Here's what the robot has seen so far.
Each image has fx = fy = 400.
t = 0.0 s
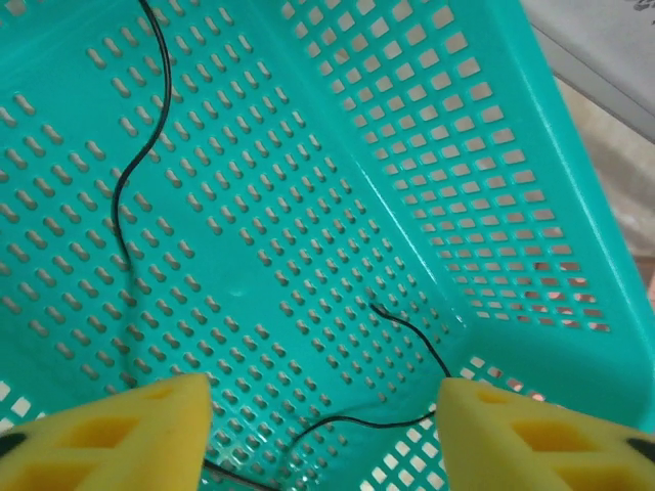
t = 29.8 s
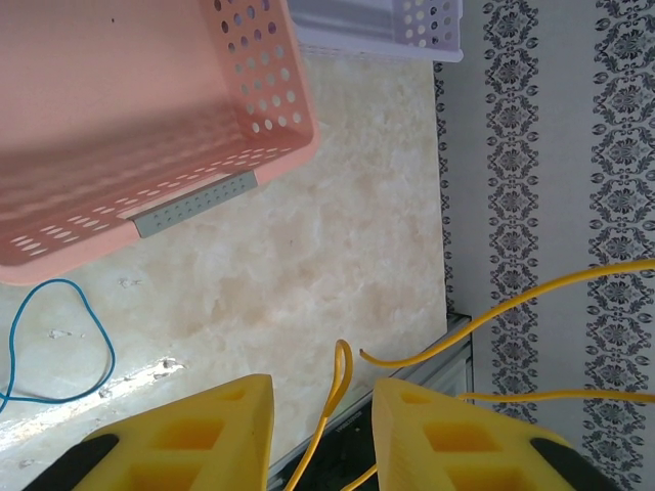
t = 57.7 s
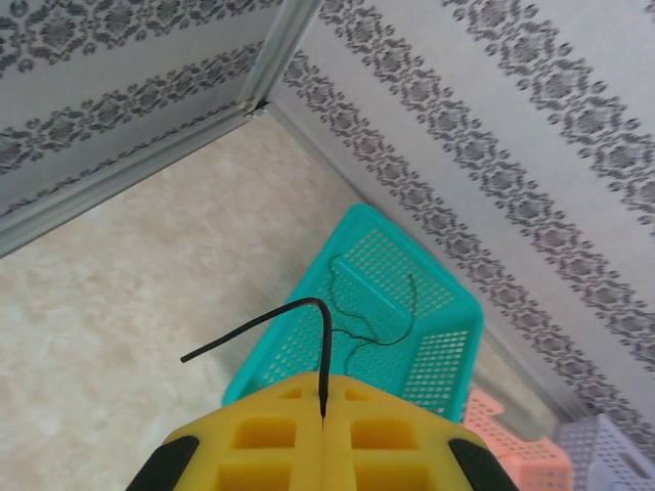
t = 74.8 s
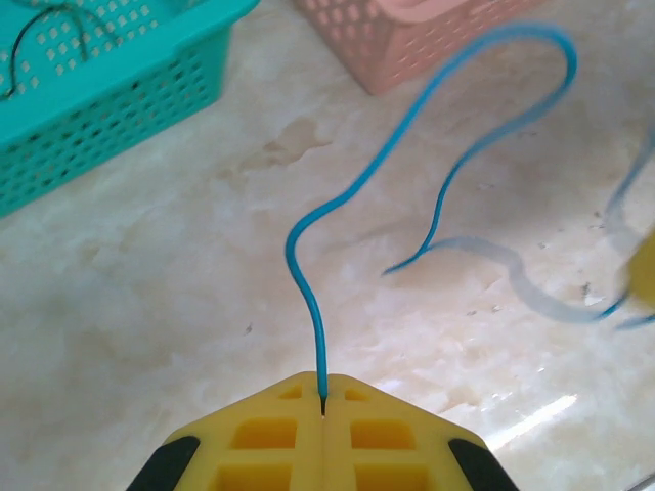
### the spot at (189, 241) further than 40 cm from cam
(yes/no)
no

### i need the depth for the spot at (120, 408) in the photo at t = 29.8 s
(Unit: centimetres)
Estimated at 28.5 cm.

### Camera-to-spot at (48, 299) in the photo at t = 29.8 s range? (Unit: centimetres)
Around 24.9 cm.

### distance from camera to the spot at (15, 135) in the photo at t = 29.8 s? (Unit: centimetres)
It's roughly 23.0 cm from the lens.

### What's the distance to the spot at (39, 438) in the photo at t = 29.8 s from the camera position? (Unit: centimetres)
25.1 cm from the camera.

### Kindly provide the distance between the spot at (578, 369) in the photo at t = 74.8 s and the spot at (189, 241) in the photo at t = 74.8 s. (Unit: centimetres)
They're about 25.1 cm apart.

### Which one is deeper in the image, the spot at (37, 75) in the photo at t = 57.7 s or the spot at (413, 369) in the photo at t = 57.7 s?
Farther: the spot at (413, 369) in the photo at t = 57.7 s

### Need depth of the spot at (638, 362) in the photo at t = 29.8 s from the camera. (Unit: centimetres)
About 51.7 cm.

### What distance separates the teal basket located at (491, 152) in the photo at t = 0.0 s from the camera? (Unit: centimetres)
Looks like 17.6 cm.

